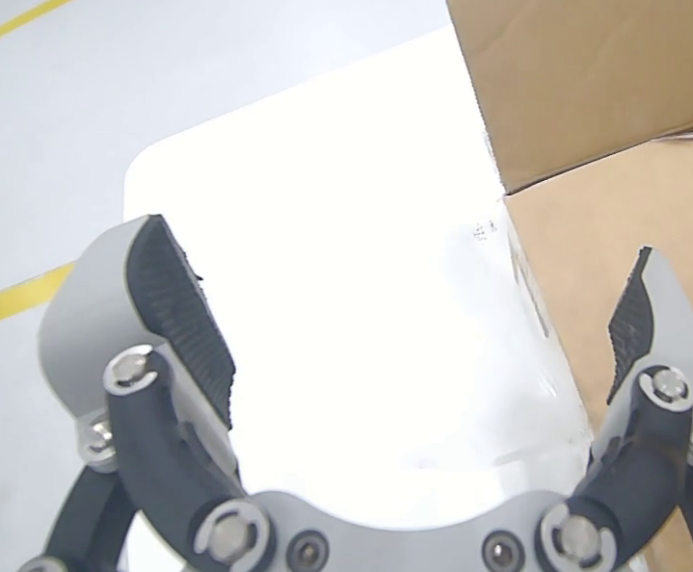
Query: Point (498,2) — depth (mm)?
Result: 227 millimetres
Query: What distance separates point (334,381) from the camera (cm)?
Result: 44.8 centimetres
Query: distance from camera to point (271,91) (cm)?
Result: 144.9 centimetres
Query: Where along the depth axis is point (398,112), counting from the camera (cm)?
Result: 51.2 centimetres
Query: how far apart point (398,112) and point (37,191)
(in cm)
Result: 159.9 centimetres
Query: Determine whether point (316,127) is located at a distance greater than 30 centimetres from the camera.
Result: yes
